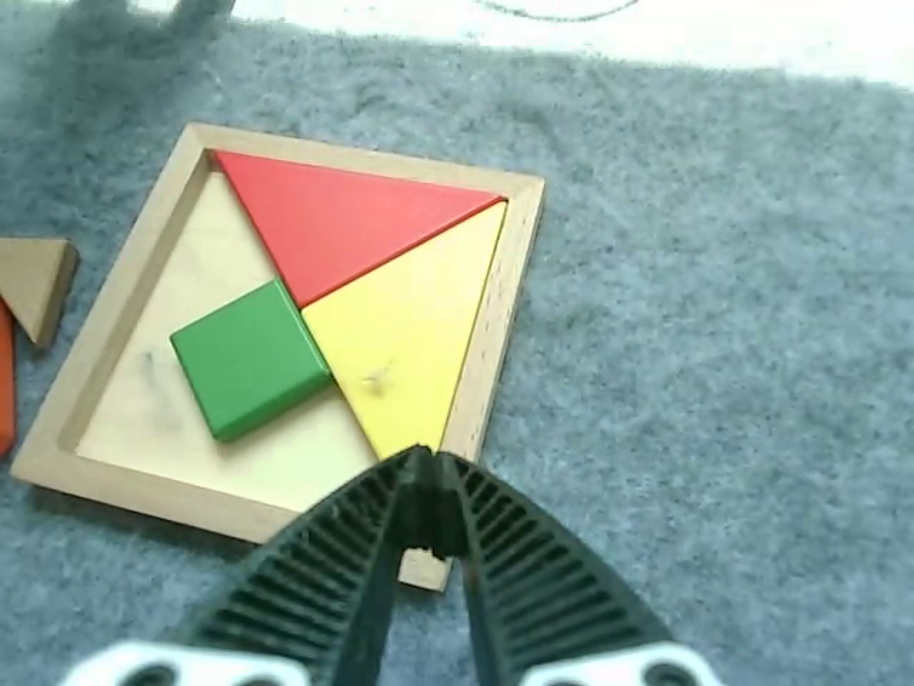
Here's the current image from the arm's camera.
Edge to edge, the green square spans 3.4 centimetres.
The Euclidean distance from the green square at (252, 360) to the yellow triangle at (392, 332) measures 3.8 centimetres.
